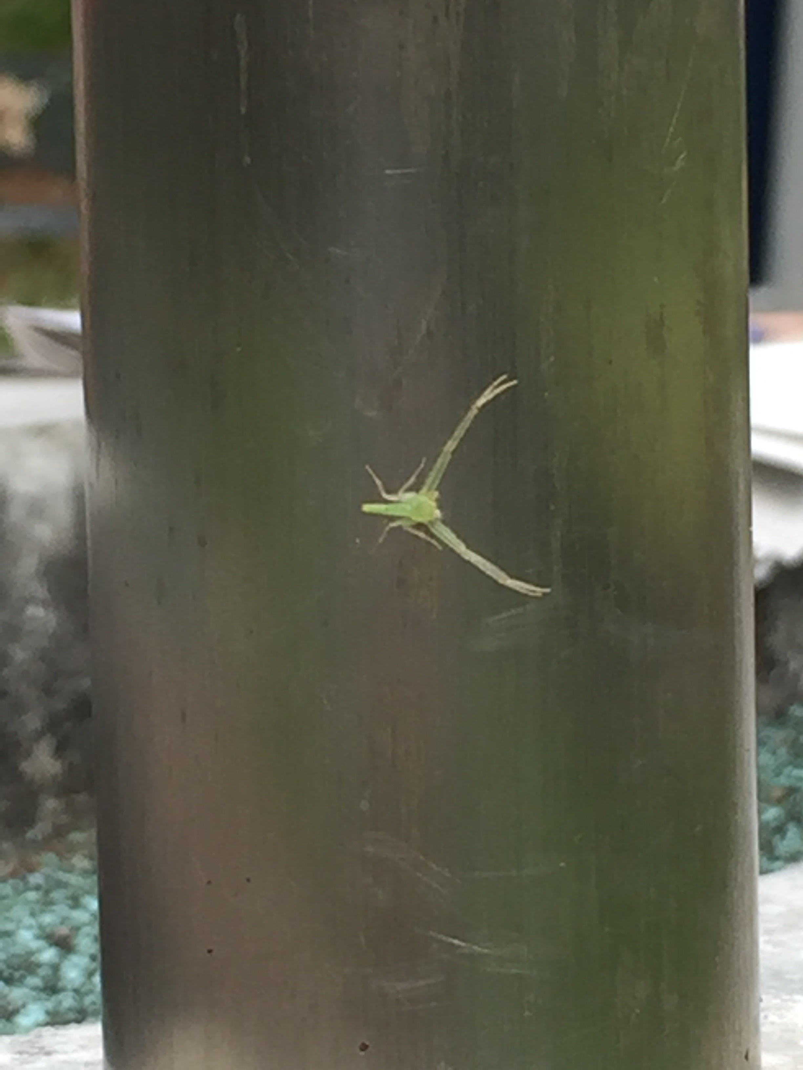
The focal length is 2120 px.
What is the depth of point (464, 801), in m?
0.193
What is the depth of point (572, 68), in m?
0.191
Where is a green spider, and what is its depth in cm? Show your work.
Pixel: (426, 502)
Edge pixels: (450, 549), (471, 406)
Span in the image = √((471 − 450)² + (549 − 406)²) = 145 px
Real span ≈ 1.3 cm
Depth = focal length × real span / span in the image = 2120 × 1.3 / 145 = 19.0 cm
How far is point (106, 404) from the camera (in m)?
0.205
